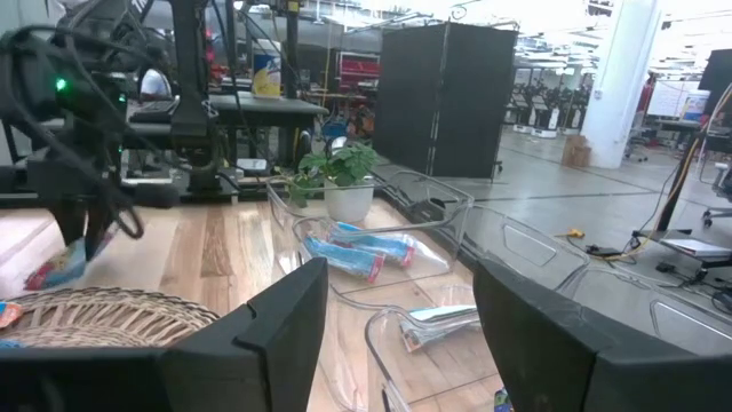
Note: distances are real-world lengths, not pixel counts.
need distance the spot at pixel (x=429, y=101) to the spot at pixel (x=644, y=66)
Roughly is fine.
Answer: approx. 93 inches
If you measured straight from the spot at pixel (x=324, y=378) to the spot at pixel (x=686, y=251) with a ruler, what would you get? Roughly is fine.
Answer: approx. 128 inches
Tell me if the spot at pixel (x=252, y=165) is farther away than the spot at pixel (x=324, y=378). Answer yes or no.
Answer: yes
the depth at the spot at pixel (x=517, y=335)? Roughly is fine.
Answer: approx. 3 inches
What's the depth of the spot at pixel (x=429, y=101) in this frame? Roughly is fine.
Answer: approx. 145 inches
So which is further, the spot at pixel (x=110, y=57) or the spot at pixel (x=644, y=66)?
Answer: the spot at pixel (x=644, y=66)
